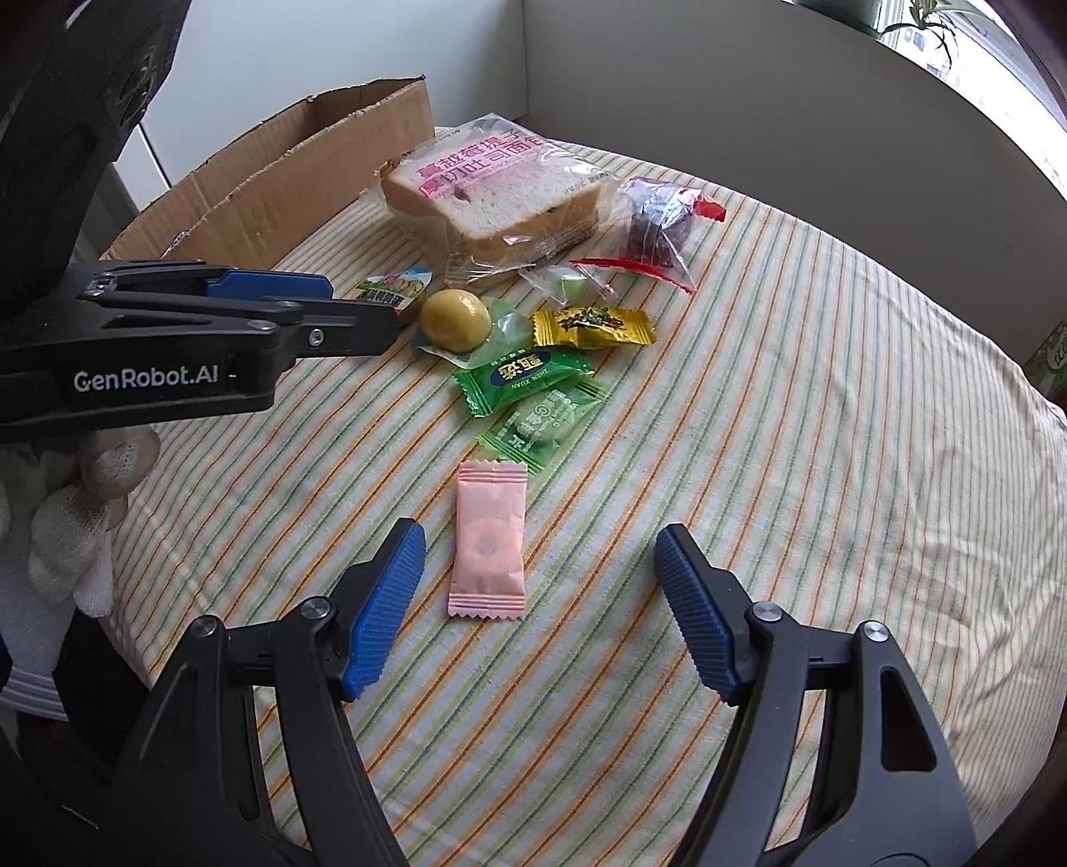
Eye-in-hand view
1. I'm about to grab the pink sachet. How wide is it? Answer in a sentence.
It measures about 20 millimeters.
2. From this vantage point, how far off is the pink sachet? Tell me briefly.
Somewhere near 118 millimeters.
